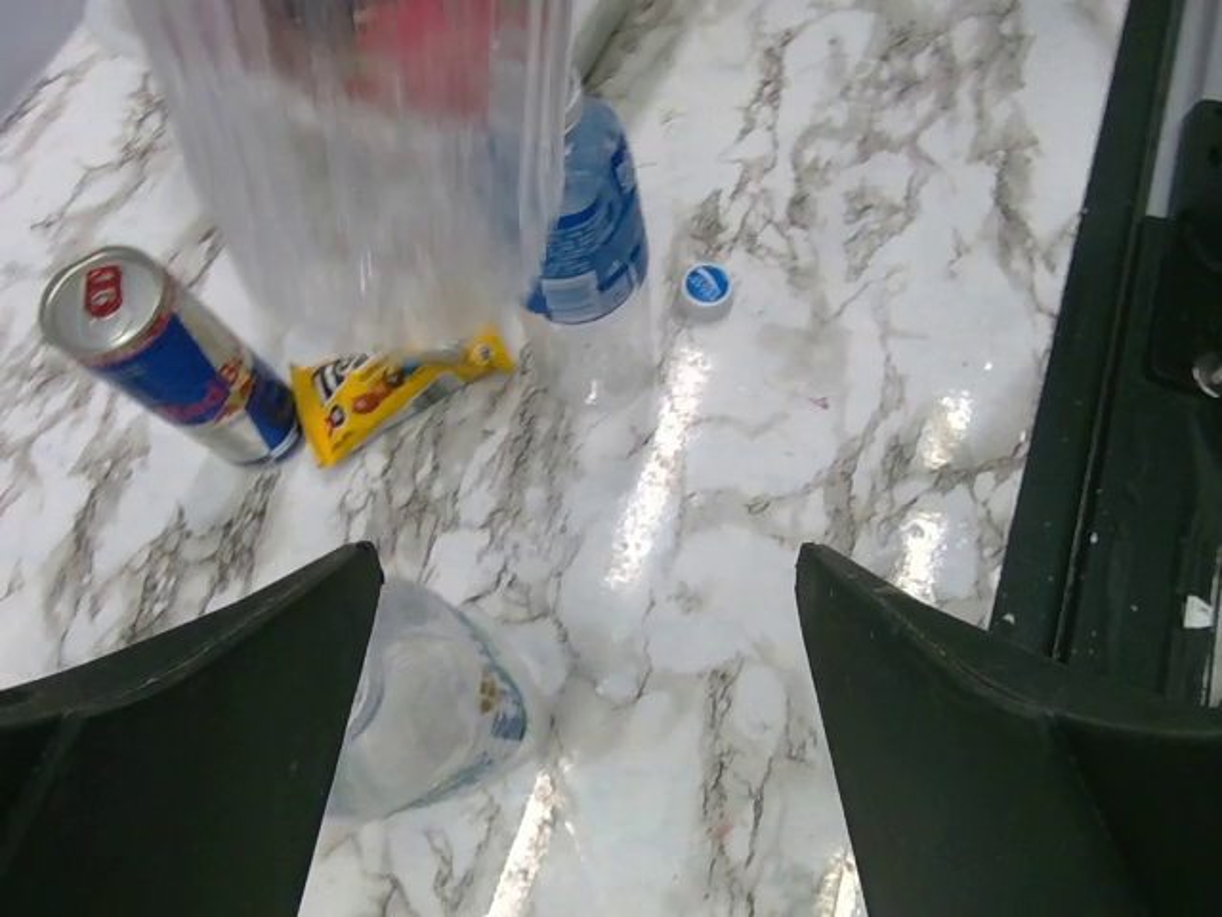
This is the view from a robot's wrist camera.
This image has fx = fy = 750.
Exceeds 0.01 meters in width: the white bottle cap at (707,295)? yep
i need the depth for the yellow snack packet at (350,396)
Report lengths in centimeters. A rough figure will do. approximately 40 centimeters
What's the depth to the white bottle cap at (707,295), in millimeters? approximately 418 millimeters
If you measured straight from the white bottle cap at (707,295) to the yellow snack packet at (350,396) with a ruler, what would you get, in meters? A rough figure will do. approximately 0.20 meters
